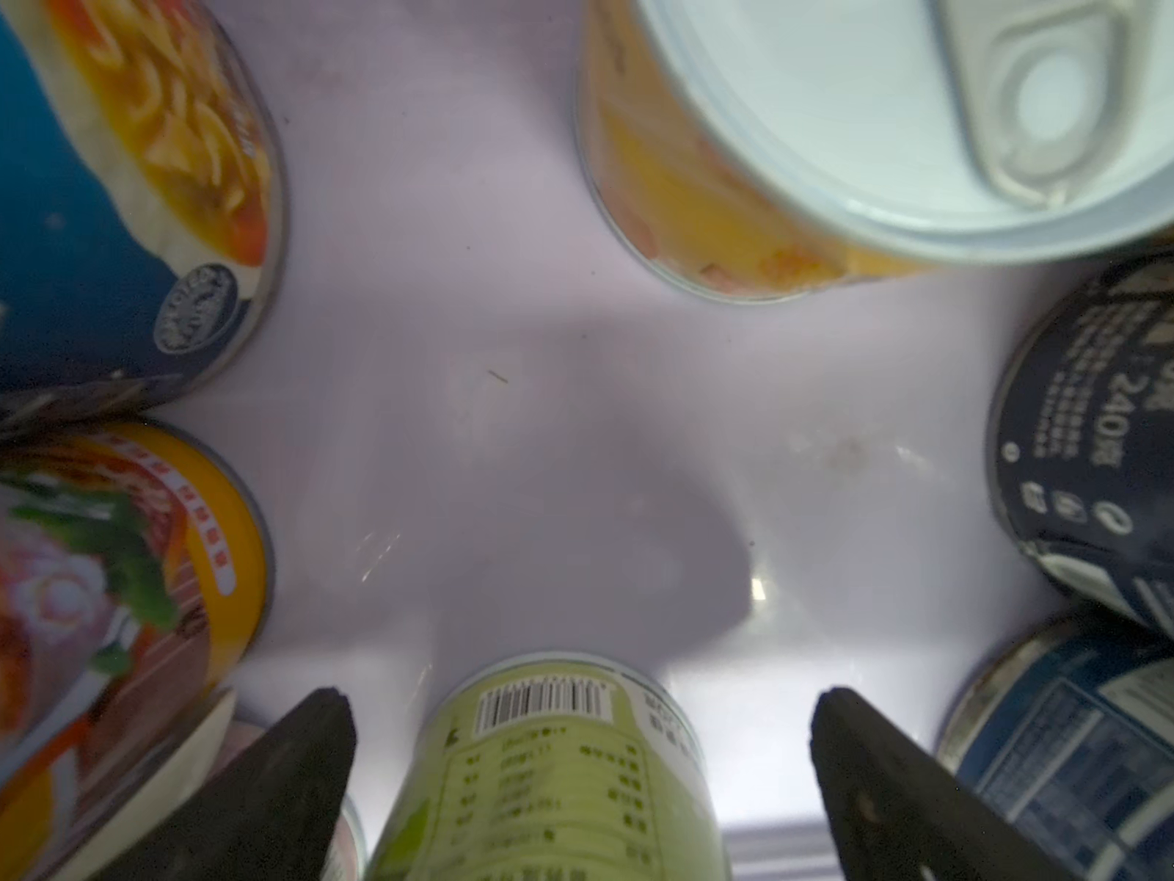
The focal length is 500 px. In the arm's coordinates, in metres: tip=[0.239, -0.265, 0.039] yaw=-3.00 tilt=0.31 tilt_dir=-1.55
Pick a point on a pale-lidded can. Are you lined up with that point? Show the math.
Pale-lidded can: pixel (70, 564)
Spot straight below the gripper: (573, 713)
Gap right in the picture ≈ -0.069 m
Gap up in the picture ≈ 0.039 m
Picture right, in the arm's axes = (cos(yaw), sin(yaw)) = (cos(-3.00), sin(-3.00)) = (-0.990, -0.141)
Picture up, in the arm's axes = (-sin(yaw), cos(yaw)) = (0.141, -0.990)
Move = gap right * picture right + gap up * picture up = -0.069 * (-0.990, -0.141) + 0.039 * (0.141, -0.990) = (0.074, -0.029) m
Target = tip + move = (0.239, -0.265) + (0.074, -0.029) = (0.313, -0.294) m
Length of the move = sqrt(0.074^2 + (-0.029)^2) = 0.079 m
Lined up (within 0.02 m)? 0.079 >= 0.02, so no
